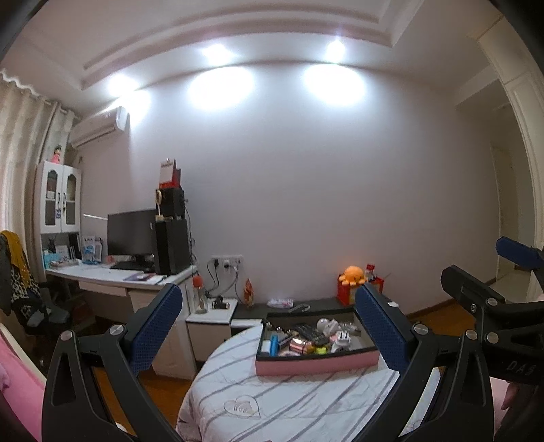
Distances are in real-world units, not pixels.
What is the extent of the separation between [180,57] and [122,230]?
5.231 ft

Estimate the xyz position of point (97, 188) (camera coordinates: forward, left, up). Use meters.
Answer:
(1.599, 1.733, 0.357)

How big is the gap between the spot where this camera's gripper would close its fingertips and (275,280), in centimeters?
149.1

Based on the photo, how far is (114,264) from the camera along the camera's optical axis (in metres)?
1.435

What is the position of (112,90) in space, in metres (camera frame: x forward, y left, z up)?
(1.425, 1.657, 1.429)

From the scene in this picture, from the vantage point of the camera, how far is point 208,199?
61.76 inches

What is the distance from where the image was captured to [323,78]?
155.3 centimetres

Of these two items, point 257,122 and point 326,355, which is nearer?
point 326,355

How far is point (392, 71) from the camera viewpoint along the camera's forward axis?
4.881ft

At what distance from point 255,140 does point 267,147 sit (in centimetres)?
11.0

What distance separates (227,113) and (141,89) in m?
1.108

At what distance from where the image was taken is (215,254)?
1571 millimetres

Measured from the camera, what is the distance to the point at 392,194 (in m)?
1.555

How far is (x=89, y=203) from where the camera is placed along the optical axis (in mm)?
1603

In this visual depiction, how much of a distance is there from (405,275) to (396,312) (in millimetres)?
1945

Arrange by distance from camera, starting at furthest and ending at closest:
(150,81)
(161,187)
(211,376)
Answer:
(150,81) > (161,187) > (211,376)

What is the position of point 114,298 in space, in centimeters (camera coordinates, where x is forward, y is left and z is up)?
(161.4, 155.3, -76.0)

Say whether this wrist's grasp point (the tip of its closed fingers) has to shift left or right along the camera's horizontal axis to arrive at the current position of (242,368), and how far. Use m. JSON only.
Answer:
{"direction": "left", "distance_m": 0.056}

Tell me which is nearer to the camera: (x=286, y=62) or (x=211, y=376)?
(x=211, y=376)

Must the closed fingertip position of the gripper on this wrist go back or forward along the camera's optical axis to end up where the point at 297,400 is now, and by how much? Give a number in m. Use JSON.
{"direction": "forward", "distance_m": 0.156}

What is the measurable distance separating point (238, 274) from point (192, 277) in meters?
0.360

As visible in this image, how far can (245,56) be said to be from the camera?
145.7cm

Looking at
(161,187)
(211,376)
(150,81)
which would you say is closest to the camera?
(211,376)

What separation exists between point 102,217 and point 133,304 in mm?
1126

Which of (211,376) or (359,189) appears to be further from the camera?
(359,189)

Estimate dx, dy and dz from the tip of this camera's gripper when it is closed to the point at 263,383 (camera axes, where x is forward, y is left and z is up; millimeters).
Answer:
(216, 7, -299)

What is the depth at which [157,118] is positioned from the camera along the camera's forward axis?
5.188 ft
